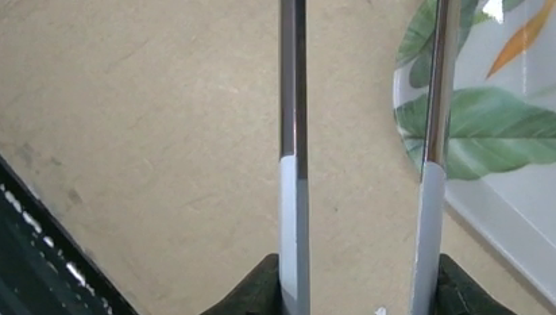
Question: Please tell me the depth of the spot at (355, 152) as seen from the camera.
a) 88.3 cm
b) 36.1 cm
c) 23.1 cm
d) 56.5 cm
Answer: c) 23.1 cm

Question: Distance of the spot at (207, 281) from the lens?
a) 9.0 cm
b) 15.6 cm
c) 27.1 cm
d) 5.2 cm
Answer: c) 27.1 cm

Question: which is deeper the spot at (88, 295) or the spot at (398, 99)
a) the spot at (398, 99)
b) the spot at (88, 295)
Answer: b) the spot at (88, 295)

